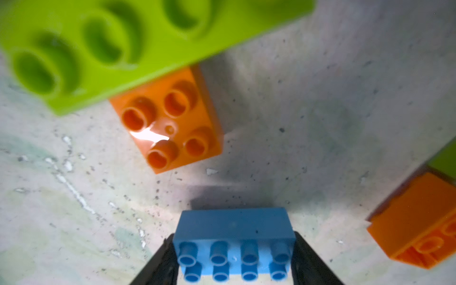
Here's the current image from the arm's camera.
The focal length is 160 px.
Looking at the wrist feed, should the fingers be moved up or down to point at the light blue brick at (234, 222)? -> up
